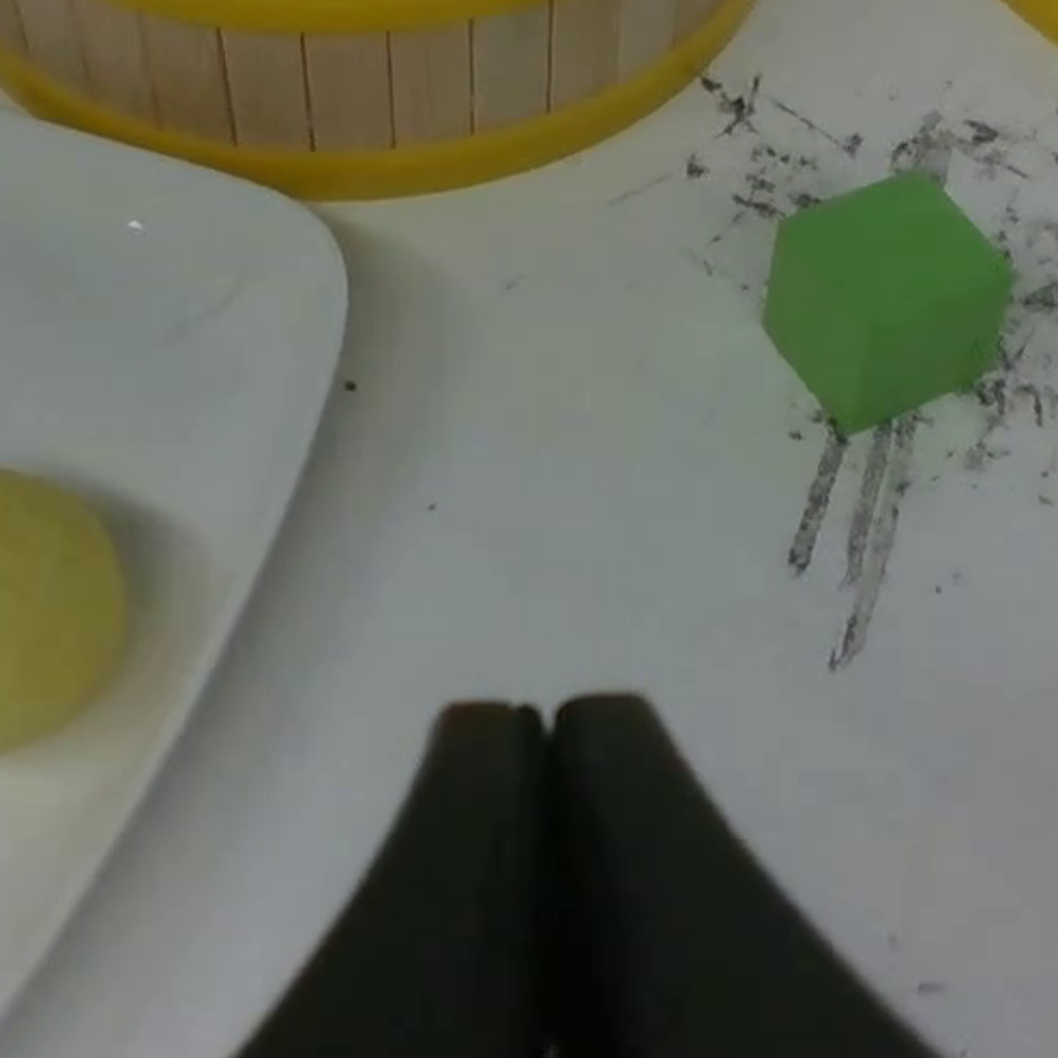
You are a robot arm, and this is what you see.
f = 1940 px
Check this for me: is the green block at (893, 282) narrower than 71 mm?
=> Yes
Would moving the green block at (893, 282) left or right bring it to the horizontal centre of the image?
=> left
